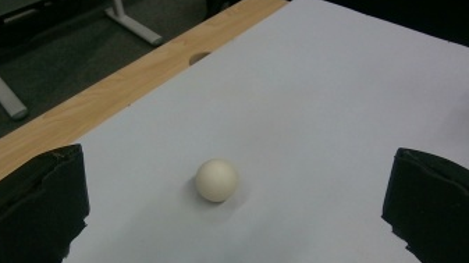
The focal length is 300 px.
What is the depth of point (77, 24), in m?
1.814
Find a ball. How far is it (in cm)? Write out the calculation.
Location: (216, 181)
Edges: (199, 196), (232, 164)
Span in the image = √((232 − 199)² + (196 − 164)²) = 46 px
Physical span ≈ 4.2 cm
Distance from the camera = focal length × physical span ÷ span in the image = 300 × 4.2 ÷ 46 = 27.4 cm
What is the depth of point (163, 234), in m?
0.276
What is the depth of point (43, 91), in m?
1.428
